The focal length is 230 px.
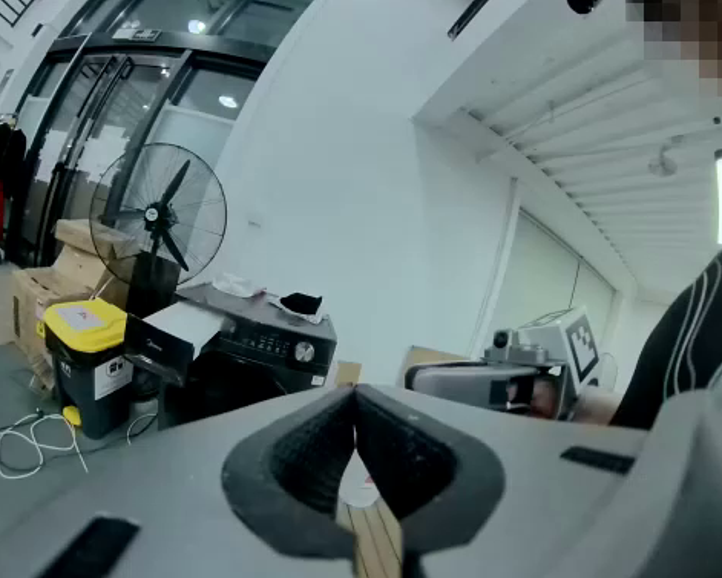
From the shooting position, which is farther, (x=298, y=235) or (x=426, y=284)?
(x=426, y=284)

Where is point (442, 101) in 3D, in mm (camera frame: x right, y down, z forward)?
(578, -1277, 1258)

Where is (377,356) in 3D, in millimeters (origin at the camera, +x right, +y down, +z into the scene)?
(125, 498, 1682)

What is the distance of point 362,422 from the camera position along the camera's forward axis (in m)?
0.106

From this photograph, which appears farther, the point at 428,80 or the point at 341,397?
the point at 428,80

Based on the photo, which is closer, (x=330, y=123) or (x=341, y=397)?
(x=341, y=397)

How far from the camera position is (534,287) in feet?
7.206

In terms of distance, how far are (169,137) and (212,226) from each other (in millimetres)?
1324

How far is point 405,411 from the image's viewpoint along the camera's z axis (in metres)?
0.088

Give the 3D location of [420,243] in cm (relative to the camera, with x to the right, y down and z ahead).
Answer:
(44.5, -33.7, 166.3)

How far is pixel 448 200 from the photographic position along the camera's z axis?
1.682 m

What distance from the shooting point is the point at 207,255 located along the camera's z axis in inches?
44.68

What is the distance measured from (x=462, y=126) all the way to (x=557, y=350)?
2.059 metres

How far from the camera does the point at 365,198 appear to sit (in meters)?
1.524

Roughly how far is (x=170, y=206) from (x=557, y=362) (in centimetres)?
155.7

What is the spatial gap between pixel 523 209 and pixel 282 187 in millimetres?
2344

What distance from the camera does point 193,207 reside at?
3.532ft

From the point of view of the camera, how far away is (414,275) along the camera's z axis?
168.0 centimetres

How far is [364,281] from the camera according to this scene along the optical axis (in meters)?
1.591

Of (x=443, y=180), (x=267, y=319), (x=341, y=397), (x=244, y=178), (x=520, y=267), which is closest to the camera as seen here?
(x=341, y=397)

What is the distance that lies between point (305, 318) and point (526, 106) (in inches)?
81.97

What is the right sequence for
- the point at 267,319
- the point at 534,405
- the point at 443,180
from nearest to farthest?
the point at 534,405, the point at 267,319, the point at 443,180

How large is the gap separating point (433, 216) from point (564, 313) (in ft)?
7.107
